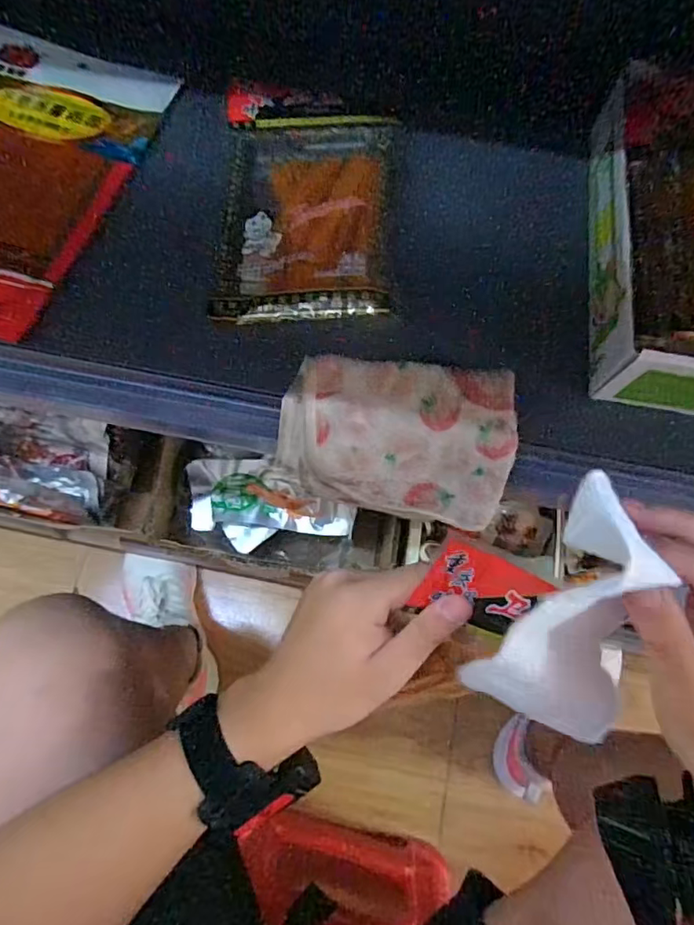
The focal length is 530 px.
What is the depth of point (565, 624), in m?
0.216
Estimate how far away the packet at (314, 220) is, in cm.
39.4
